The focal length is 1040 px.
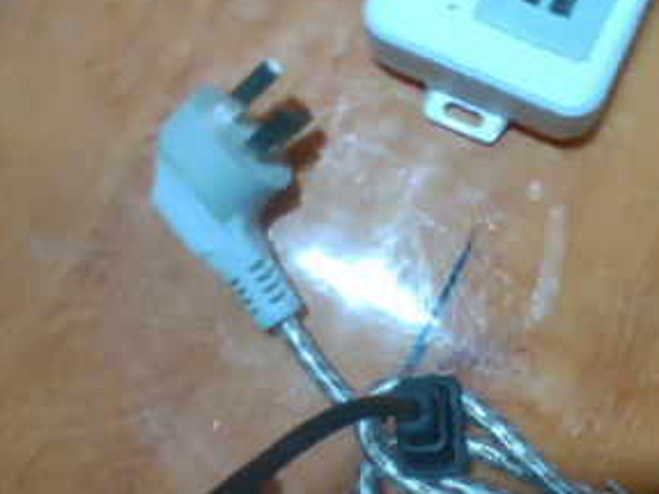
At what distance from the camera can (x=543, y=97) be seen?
0.917ft

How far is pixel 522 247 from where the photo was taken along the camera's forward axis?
30.4 cm

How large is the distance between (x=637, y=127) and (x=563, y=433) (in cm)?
9.2

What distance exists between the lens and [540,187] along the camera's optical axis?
12.02 inches

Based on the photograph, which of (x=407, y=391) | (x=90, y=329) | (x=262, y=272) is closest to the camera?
(x=407, y=391)

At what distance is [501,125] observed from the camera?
0.998ft

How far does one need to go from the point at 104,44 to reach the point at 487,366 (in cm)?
15.2

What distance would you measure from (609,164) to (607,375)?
62 mm

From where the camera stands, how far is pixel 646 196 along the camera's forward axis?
0.301 meters

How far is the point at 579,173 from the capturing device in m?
0.305

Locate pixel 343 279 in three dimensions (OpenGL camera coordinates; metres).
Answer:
(0.004, -0.010, -0.309)

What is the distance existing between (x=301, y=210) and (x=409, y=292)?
4.1 centimetres

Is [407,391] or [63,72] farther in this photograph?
[63,72]

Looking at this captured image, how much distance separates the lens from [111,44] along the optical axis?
1.067ft

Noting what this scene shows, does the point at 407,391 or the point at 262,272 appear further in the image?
the point at 262,272

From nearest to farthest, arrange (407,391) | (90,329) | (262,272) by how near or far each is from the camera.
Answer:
(407,391), (262,272), (90,329)

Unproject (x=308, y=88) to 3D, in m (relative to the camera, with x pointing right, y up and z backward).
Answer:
(-0.006, 0.048, -0.317)

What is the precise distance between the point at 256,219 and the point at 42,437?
0.092 m

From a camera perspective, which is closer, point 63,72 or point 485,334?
point 485,334

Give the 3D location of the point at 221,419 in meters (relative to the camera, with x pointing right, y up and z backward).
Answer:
(-0.032, -0.051, -0.307)

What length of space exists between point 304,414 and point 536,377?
0.226ft

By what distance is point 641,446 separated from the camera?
293 mm

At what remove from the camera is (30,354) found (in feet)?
1.037
